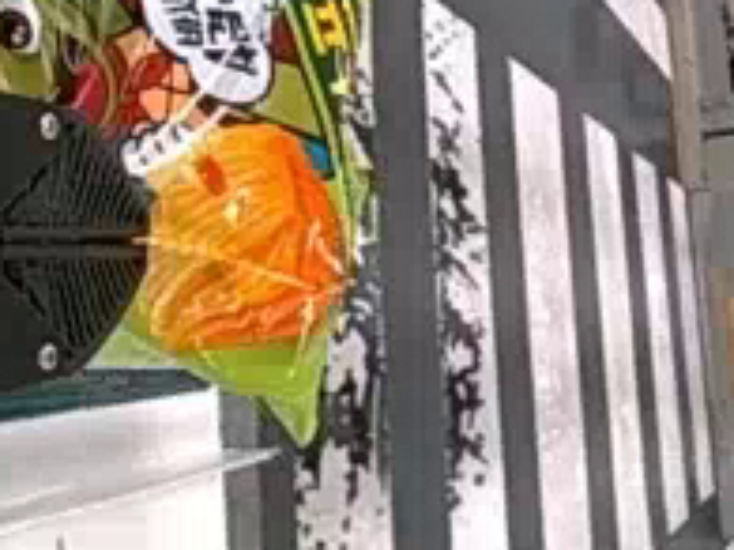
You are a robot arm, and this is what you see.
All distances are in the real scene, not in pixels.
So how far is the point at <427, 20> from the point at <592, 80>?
6.2 ft
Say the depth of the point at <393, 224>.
7.6 ft
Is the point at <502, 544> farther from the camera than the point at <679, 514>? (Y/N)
N
